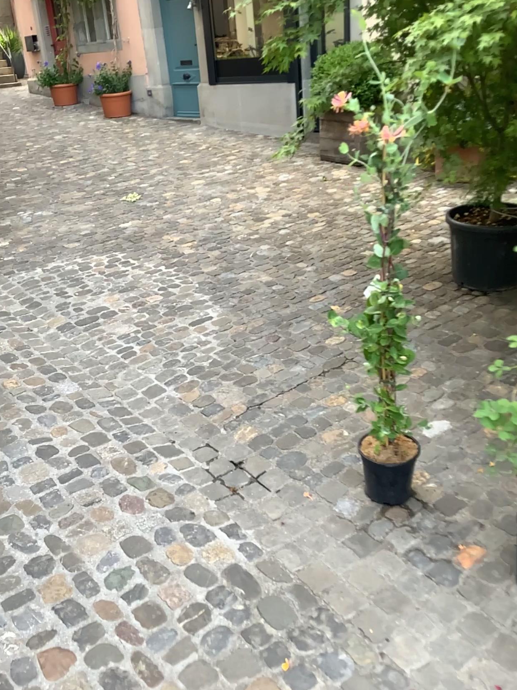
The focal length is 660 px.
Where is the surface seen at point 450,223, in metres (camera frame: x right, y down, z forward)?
(1.11, -0.70, 3.83)

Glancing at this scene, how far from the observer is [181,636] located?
182cm

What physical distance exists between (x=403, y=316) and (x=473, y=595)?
848 mm

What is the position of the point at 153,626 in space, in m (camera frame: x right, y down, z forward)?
(-0.29, 0.79, 1.85)

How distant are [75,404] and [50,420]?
0.15 m

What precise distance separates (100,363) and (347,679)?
6.92 feet

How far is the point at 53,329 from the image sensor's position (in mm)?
3769

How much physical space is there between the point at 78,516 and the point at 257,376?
116 centimetres

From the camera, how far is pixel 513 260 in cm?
389

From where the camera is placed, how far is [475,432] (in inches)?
102

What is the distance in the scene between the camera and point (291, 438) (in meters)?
2.69

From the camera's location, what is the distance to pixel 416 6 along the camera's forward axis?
3324 mm

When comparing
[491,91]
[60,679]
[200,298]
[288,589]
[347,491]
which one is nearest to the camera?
[60,679]

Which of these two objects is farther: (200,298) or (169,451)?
(200,298)

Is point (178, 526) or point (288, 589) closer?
point (288, 589)

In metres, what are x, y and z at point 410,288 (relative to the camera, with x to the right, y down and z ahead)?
(0.91, -0.34, 3.99)

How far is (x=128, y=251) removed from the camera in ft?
16.2

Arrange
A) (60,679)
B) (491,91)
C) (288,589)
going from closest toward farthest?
(60,679) → (288,589) → (491,91)

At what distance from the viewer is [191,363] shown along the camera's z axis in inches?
131

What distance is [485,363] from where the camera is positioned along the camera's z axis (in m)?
3.10

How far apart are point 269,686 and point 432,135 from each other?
2521 millimetres

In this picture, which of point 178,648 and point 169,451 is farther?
point 169,451

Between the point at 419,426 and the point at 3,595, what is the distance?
161cm
